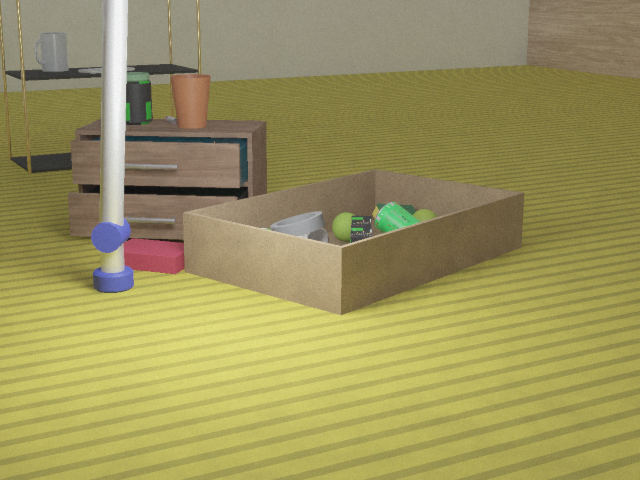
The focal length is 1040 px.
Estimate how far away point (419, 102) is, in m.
4.65
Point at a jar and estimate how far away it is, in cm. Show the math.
Position in the image: (138, 98)
Endpoints: (139, 72), (139, 124)
Apparent span = 124 - 72 = 52 px
Physical span ≈ 11.8 cm
Distance from the camera = focal length × physical span / apparent span = 1040 × 11.8 / 52 = 236.0 cm
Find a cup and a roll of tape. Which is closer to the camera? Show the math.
Cup: pixel (191, 99), depth ≈ 231.8 cm
Roll of tape: pixel (300, 224), depth ≈ 193.6 cm
Depths: 193.6 < 231.8
Closer: roll of tape
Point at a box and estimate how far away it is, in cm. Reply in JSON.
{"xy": [154, 256], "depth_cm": 202.8}
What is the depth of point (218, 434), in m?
1.33
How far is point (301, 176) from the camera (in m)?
2.98
